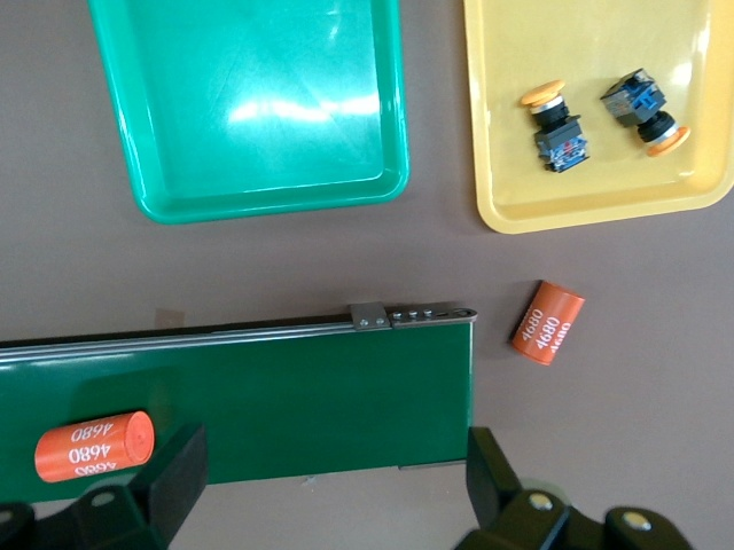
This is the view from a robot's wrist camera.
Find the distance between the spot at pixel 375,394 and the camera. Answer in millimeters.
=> 423
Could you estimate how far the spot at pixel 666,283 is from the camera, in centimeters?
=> 49.0
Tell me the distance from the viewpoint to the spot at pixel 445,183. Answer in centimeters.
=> 44.0
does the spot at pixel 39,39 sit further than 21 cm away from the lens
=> Yes
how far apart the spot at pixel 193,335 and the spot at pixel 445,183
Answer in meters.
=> 0.282
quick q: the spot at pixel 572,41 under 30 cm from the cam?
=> No
